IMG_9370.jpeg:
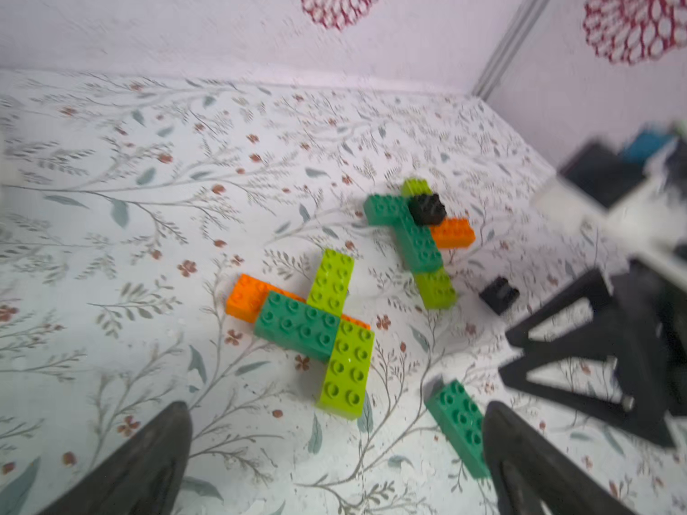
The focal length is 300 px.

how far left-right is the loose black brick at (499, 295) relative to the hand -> 18.3 cm to the right
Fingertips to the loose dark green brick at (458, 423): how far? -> Approx. 20.3 cm
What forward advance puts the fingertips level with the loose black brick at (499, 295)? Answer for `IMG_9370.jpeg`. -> Approx. 22.7 cm
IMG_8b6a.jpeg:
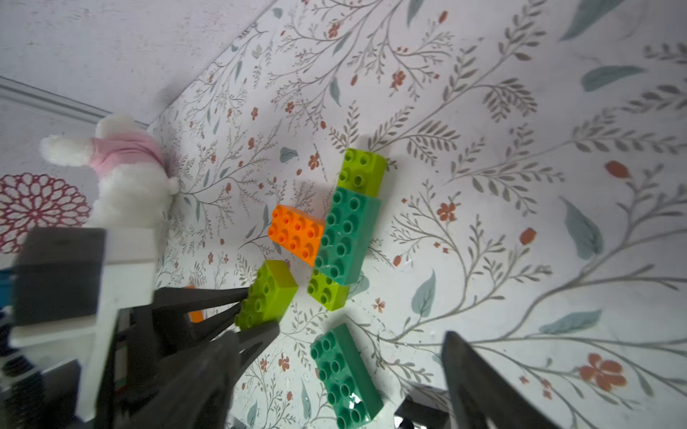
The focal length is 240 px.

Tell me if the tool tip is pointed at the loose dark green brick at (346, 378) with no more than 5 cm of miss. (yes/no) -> No
